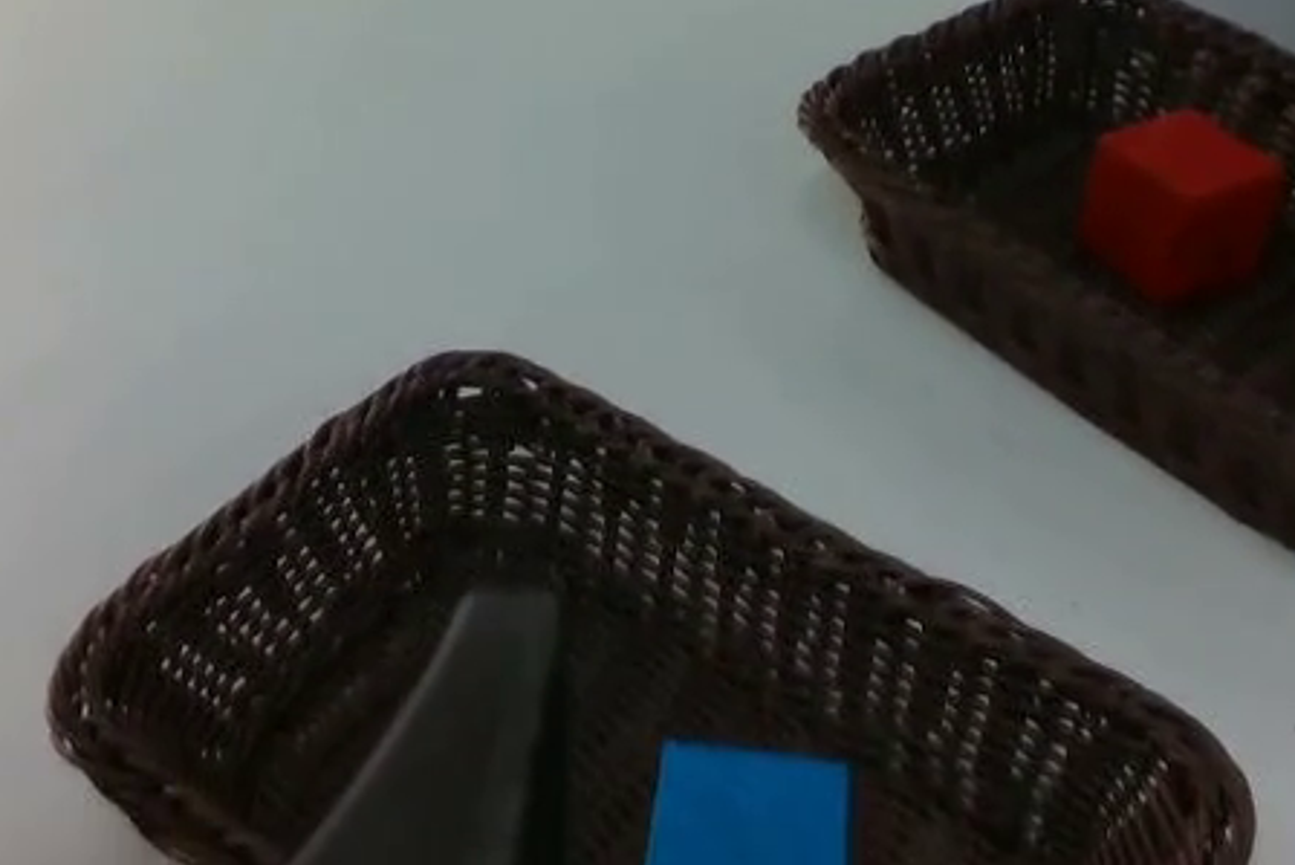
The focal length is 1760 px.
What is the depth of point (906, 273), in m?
0.699
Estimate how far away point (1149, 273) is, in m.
0.672
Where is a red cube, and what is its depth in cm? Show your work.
Location: (1180, 209)
Opposite edges: (1096, 156), (1261, 258)
Span in pixels = √((1261 − 1096)² + (258 − 156)²) = 194 px
Actual span ≈ 7.4 cm
Distance = focal length × actual span ÷ span in pixels = 1760 × 7.4 ÷ 194 = 67.1 cm
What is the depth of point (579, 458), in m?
0.569
